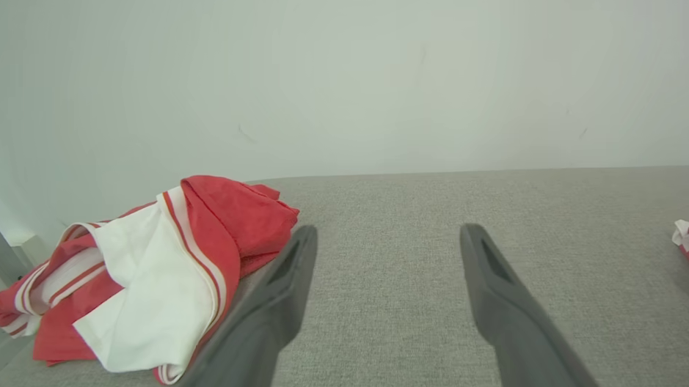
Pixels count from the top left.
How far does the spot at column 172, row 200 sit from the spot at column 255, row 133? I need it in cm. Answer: 39.8 cm
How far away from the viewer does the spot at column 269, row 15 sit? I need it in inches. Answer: 23.1 in
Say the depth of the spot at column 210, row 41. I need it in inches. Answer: 24.4 in
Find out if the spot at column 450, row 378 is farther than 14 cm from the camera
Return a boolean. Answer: true
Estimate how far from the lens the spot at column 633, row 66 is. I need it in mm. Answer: 515 mm
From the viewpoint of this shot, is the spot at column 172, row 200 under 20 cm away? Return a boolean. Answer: false
